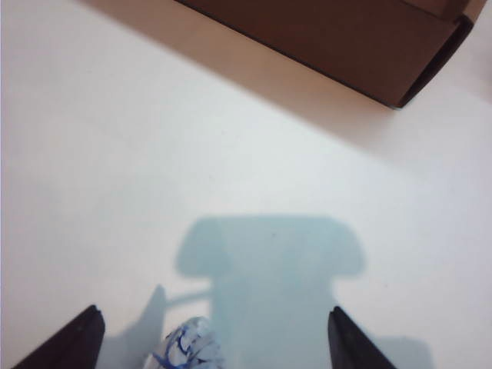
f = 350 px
gripper-frame in-plane TCP move to the box seen at (383, 48): 6.4 cm right, then 5.3 cm up
fingertips to the box seen at (383, 48) along approach axis: 9.7 cm
